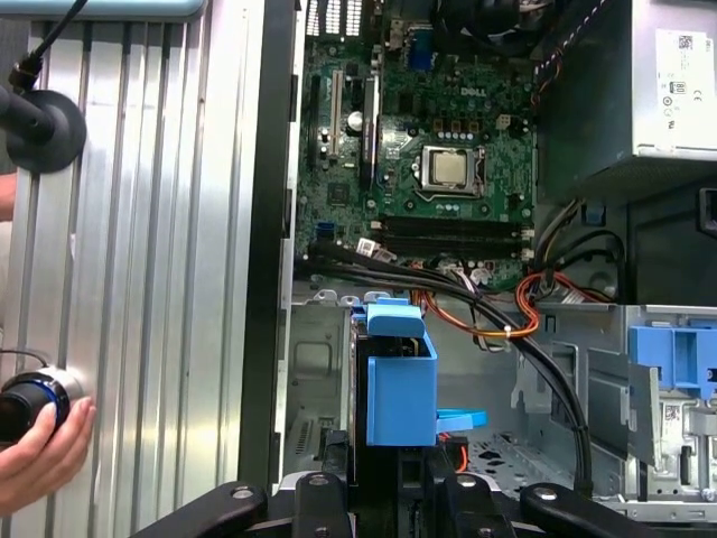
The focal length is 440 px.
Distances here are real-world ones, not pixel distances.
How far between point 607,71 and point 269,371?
0.335 m

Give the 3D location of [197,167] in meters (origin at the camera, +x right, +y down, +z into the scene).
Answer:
(-0.163, -0.108, 0.447)

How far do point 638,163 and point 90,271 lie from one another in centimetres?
49.0

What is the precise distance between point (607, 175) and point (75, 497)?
1.842 feet

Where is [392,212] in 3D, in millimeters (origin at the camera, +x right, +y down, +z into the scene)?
(33, -61, 436)

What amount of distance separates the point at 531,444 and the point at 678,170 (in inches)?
10.70

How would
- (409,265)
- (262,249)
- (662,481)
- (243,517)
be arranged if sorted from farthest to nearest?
(409,265) > (662,481) > (262,249) > (243,517)

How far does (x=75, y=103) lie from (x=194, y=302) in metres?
0.235

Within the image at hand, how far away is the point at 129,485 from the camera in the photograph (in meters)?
0.427

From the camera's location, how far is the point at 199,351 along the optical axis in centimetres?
43.5

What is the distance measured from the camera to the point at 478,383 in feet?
1.468

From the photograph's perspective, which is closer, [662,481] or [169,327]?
[662,481]

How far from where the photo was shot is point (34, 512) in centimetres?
42.1

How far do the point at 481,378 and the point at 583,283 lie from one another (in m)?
0.144

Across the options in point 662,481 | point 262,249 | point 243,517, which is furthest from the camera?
point 662,481

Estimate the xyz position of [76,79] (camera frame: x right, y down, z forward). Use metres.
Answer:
(-0.287, -0.199, 0.445)

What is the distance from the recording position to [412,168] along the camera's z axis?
43.7 cm

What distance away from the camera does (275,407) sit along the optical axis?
27.2cm

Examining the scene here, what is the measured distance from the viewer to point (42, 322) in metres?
0.429

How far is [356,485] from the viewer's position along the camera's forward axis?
12.9 cm

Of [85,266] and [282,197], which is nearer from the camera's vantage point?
[282,197]

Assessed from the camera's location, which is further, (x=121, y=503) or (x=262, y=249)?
(x=121, y=503)

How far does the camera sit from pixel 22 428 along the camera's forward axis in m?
0.380
